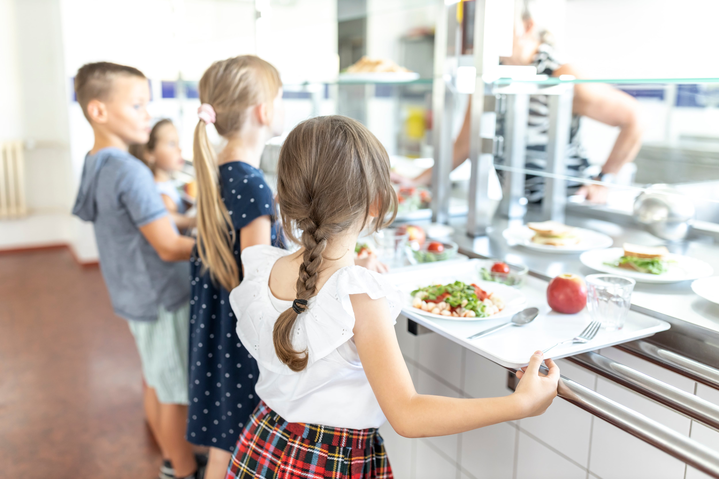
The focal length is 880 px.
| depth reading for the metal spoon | 1.47 m |
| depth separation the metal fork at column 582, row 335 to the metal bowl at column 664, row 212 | 0.41 m |
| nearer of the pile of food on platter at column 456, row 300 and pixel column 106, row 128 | the pile of food on platter at column 456, row 300 |
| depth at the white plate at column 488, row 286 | 1.63 m |
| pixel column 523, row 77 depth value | 1.88 m |
